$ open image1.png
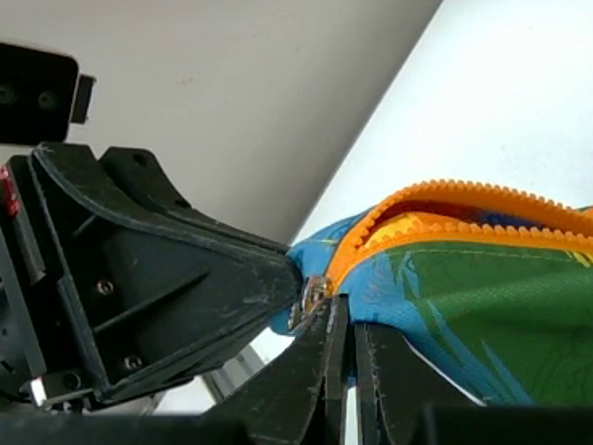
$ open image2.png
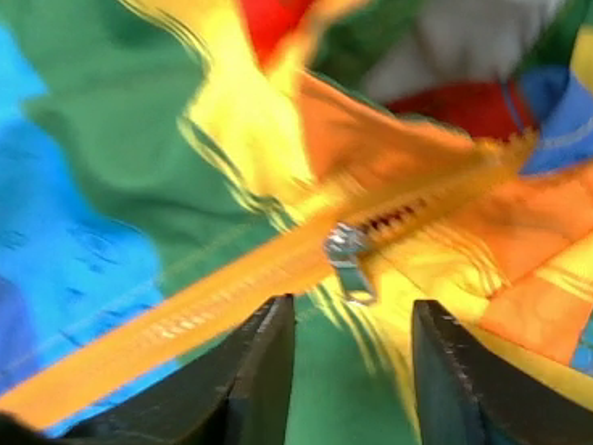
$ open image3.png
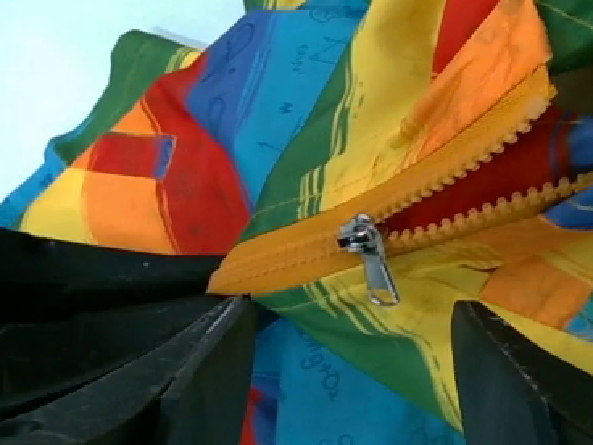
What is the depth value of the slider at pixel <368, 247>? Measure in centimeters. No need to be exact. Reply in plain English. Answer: From where the picture was taken, the slider at pixel <368, 247> is about 15 cm away.
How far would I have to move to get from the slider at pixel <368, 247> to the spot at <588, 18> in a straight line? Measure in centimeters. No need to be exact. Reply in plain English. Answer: The estimated distance from the spot at <588, 18> to the slider at pixel <368, 247> is 7 cm.
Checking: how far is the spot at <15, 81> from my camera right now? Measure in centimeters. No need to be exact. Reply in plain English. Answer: The spot at <15, 81> sits 50 cm from the camera.
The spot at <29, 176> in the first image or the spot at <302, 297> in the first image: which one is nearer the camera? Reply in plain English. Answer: The spot at <29, 176> in the first image and the spot at <302, 297> in the first image differ in depth, and the closer of them is the spot at <302, 297> in the first image.
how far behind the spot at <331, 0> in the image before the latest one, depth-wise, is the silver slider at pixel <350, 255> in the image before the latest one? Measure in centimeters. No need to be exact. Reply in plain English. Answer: The front-to-back separation from the spot at <331, 0> in the image before the latest one back to the silver slider at pixel <350, 255> in the image before the latest one is 4 cm.
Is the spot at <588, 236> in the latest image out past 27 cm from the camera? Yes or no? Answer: No
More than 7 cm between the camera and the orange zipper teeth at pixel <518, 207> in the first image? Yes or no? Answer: Yes
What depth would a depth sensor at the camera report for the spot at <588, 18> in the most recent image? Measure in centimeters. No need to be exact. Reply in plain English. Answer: In camera coordinates, the spot at <588, 18> in the most recent image has a depth of 14 cm.
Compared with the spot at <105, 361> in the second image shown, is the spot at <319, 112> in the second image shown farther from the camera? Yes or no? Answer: No
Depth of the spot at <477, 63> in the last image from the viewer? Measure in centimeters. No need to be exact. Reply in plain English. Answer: By my estimate, the spot at <477, 63> in the last image is 14 cm from the camera.
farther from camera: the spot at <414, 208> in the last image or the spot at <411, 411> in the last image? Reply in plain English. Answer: Of the spot at <414, 208> in the last image and the spot at <411, 411> in the last image, the one sitting further away is the spot at <411, 411> in the last image.
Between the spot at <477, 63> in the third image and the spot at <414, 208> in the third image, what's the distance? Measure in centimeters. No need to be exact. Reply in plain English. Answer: The distance of the spot at <477, 63> in the third image from the spot at <414, 208> in the third image is about 4 cm.
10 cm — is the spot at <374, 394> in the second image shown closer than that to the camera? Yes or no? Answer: No
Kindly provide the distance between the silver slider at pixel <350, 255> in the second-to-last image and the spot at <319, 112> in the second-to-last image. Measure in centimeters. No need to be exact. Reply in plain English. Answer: A string stretched from the silver slider at pixel <350, 255> in the second-to-last image to the spot at <319, 112> in the second-to-last image would measure 4 cm.
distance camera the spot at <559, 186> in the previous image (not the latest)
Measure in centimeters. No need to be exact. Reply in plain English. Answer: The camera depth at the spot at <559, 186> in the previous image (not the latest) is 14 cm.
